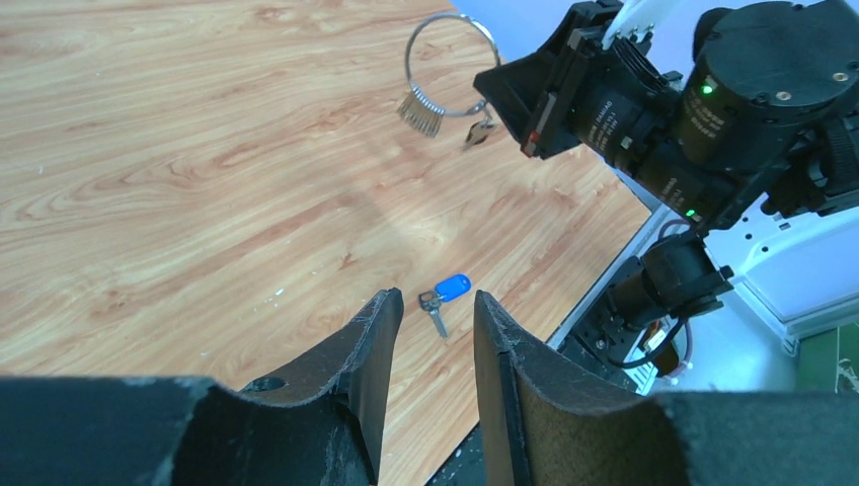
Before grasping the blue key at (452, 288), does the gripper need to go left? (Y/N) N
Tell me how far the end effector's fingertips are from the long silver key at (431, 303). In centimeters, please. Roughly 31.2 cm
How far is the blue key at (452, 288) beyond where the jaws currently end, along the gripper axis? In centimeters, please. Roughly 18.7 cm
